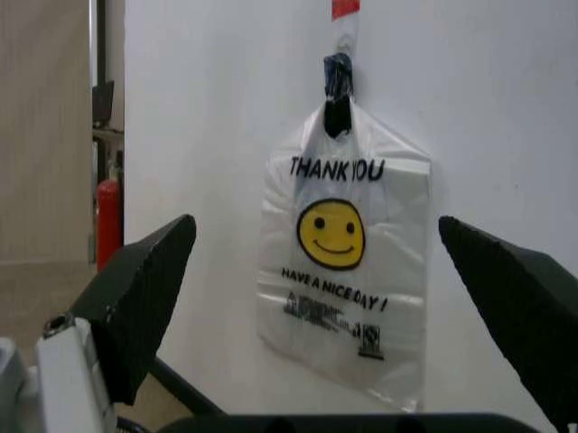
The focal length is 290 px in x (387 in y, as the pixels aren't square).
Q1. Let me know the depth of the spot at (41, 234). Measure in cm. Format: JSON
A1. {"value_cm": 175.8}

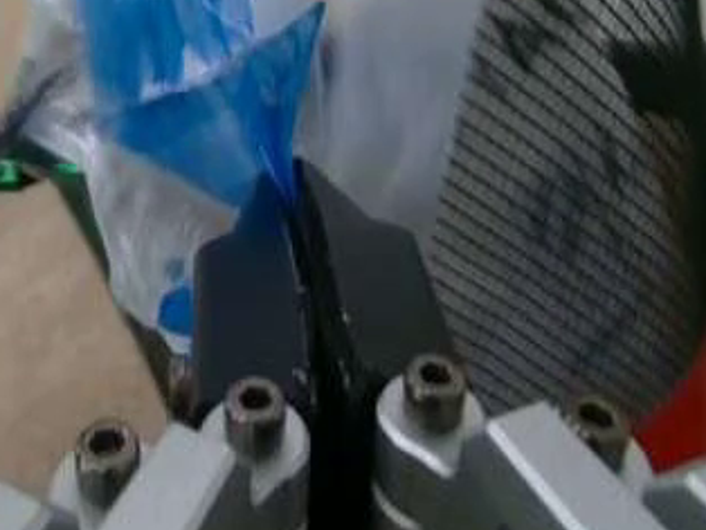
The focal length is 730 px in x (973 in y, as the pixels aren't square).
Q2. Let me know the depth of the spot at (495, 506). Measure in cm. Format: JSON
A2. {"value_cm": 8.3}

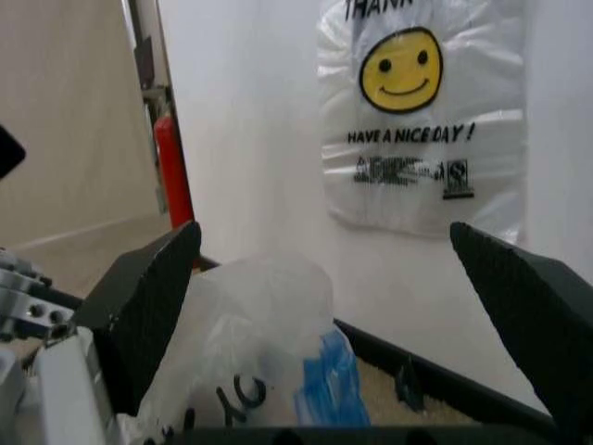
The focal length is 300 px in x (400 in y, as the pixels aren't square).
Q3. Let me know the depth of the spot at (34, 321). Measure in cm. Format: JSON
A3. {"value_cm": 18.2}

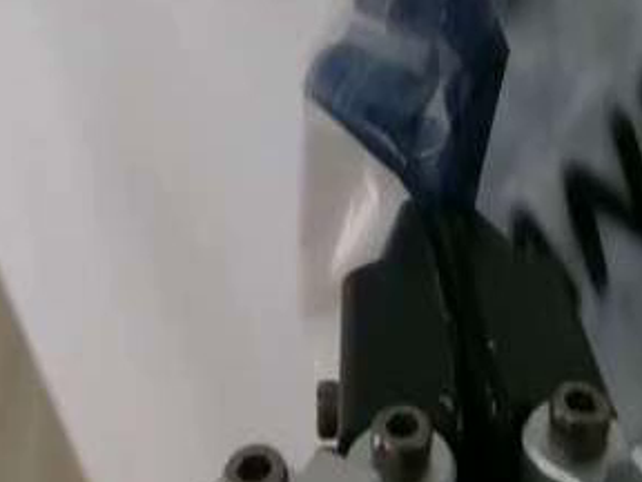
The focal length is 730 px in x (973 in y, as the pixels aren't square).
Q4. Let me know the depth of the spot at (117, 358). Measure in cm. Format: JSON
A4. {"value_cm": 61.4}

